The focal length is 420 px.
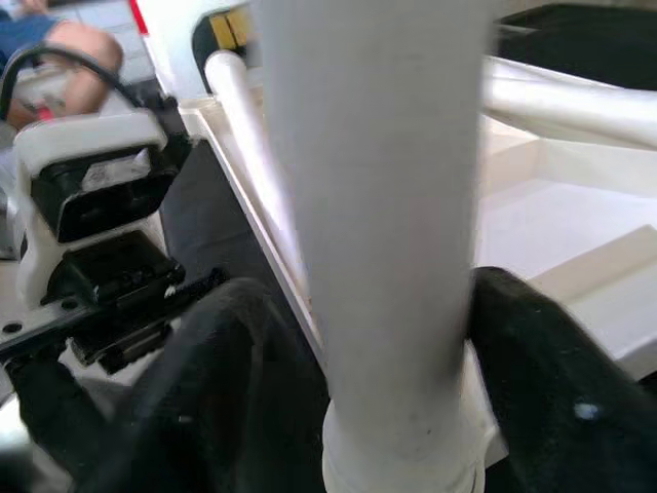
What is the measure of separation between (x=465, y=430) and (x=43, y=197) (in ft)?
0.51

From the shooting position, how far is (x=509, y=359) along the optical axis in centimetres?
7.1

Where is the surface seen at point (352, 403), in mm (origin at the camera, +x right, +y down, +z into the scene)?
(5, 34, 89)

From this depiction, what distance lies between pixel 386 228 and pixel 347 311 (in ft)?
0.06

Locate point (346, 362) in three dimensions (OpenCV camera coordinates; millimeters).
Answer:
(4, 24, 83)

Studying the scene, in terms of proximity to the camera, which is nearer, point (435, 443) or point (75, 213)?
point (435, 443)

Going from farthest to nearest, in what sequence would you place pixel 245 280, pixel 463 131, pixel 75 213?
1. pixel 75 213
2. pixel 245 280
3. pixel 463 131

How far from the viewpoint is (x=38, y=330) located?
0.17 metres

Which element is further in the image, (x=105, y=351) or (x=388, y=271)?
(x=105, y=351)

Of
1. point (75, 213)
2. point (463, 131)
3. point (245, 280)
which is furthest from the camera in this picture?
point (75, 213)

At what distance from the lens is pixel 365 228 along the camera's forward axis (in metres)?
0.07

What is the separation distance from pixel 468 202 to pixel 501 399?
0.04 m

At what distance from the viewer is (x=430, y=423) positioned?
3.61 inches

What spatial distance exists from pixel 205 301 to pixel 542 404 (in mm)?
63

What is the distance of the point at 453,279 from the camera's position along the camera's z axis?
76 mm

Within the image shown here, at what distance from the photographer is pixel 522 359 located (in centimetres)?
6.8

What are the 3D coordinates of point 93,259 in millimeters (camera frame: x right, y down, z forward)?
(-100, 7, 177)

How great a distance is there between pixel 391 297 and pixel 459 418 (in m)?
0.04

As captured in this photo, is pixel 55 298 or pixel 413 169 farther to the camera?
pixel 55 298

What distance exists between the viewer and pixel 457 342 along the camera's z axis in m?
0.08

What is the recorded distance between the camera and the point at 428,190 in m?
0.07

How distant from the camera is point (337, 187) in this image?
0.213ft

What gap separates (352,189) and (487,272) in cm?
4.0
